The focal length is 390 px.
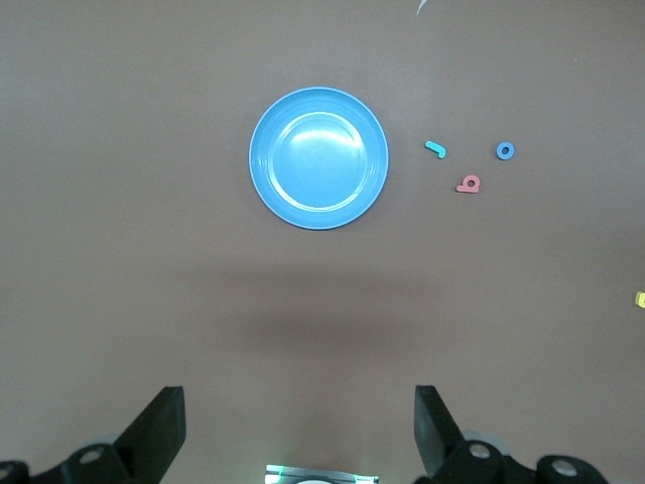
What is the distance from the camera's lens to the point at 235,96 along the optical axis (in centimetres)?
56.1

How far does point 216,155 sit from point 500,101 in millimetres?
421

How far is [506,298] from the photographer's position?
23.96 inches

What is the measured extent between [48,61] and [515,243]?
2.415 ft

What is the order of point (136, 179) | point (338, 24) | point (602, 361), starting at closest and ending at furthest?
point (338, 24) < point (136, 179) < point (602, 361)

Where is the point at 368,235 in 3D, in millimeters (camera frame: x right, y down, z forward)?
(65, -17, 594)

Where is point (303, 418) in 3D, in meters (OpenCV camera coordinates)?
(-0.036, 0.287, 0.647)

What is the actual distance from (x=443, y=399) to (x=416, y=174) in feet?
1.21

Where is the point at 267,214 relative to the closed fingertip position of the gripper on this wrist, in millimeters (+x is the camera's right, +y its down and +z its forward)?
(-77, -111, 426)

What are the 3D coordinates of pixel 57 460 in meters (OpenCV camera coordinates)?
(-0.460, 0.368, 0.667)

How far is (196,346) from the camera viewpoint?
2.062 feet

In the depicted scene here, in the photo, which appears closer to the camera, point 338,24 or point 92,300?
point 338,24

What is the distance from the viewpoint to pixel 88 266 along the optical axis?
608 millimetres

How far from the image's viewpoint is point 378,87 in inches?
21.92

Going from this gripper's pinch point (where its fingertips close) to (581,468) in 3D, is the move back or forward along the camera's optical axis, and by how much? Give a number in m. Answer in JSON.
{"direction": "back", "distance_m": 0.072}

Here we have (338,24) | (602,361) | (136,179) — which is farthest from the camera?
(602,361)

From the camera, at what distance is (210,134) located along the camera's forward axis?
57.1 cm

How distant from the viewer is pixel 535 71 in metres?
0.55

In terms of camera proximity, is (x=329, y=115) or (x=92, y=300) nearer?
(x=329, y=115)

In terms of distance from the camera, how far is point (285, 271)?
0.60 m

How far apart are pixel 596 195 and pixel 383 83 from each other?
1.179 ft

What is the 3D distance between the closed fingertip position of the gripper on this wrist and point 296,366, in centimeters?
48.7

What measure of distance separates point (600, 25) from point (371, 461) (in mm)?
747

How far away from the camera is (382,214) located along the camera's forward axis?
1.931ft

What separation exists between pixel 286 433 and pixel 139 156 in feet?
1.64

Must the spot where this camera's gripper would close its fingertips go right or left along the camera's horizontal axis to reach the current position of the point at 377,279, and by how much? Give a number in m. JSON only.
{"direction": "right", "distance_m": 0.090}

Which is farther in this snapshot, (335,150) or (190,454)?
(190,454)
